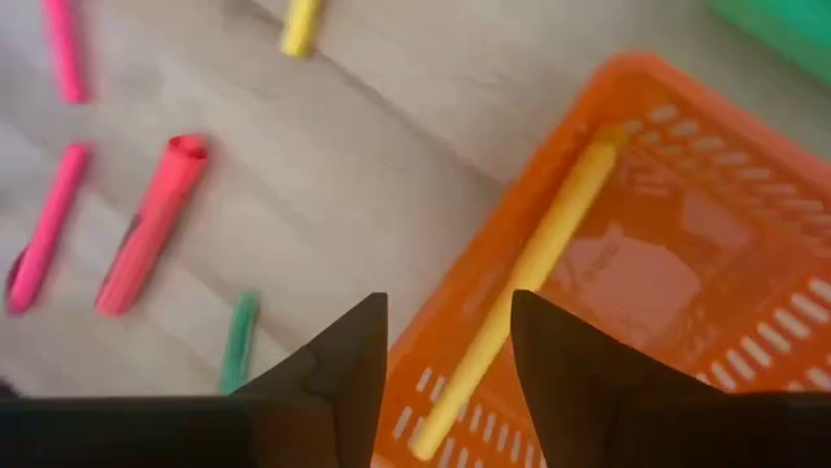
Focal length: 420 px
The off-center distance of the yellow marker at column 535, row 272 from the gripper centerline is 1.3 inches to the right.
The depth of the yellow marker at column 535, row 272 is 5.7 inches.
